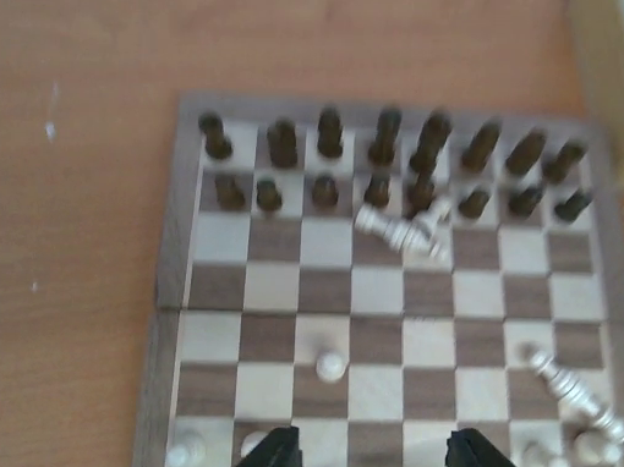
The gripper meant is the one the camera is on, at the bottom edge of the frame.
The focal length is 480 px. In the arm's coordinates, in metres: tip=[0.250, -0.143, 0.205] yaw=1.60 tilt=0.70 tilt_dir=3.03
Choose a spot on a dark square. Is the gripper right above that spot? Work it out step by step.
Dark square: pixel (206, 386)
Spot straight below the gripper: (341, 431)
Gap right in the picture ≈ -0.073 m
Gap up in the picture ≈ 0.023 m
Picture right, in the arm's axes = (cos(yaw), sin(yaw)) = (cos(1.60), sin(1.60)) = (-0.029, 1.000)
Picture up, in the arm's axes = (-sin(yaw), cos(yaw)) = (-1.000, -0.029)
Move = gap right × picture right + gap up × picture up = -0.073 × (-0.029, 1.000) + 0.023 × (-1.000, -0.029) = (-0.021, -0.074) m
New position = tip + move = (0.250, -0.143) + (-0.021, -0.074) = (0.229, -0.217) m
Distance to move = √((-0.021)² + (-0.074)²) = 0.077 m
Lined up (within 0.02 m)? 0.077 ≥ 0.02, so no
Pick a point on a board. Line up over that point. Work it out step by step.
Board: pixel (260, 290)
Spot straight below the gripper: (341, 431)
Gap right in the picture ≈ -0.048 m
Gap up in the picture ≈ 0.078 m
Picture right, in the arm's axes = (cos(yaw), sin(yaw)) = (cos(1.60), sin(1.60)) = (-0.029, 1.000)
Picture up, in the arm's axes = (-sin(yaw), cos(yaw)) = (-1.000, -0.029)
Move = gap right × picture right + gap up × picture up = -0.048 × (-0.029, 1.000) + 0.078 × (-1.000, -0.029) = (-0.077, -0.050) m
New position = tip + move = (0.250, -0.143) + (-0.077, -0.050) = (0.173, -0.193) m
Distance to move = √((-0.077)² + (-0.050)²) = 0.092 m
Lined up to begin with (within 0.02 m)? 0.092 ≥ 0.02, so no
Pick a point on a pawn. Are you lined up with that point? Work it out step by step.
Pawn: pixel (268, 197)
Spot straight below the gripper: (341, 431)
Gap right in the picture ≈ -0.043 m
Gap up in the picture ≈ 0.128 m
Picture right, in the arm's axes = (cos(yaw), sin(yaw)) = (cos(1.60), sin(1.60)) = (-0.029, 1.000)
Picture up, in the arm's axes = (-sin(yaw), cos(yaw)) = (-1.000, -0.029)
Move = gap right × picture right + gap up × picture up = -0.043 × (-0.029, 1.000) + 0.128 × (-1.000, -0.029) = (-0.127, -0.047) m
New position = tip + move = (0.250, -0.143) + (-0.127, -0.047) = (0.123, -0.190) m
Distance to move = √((-0.127)² + (-0.047)²) = 0.135 m
Lined up (within 0.02 m)? 0.135 ≥ 0.02, so no
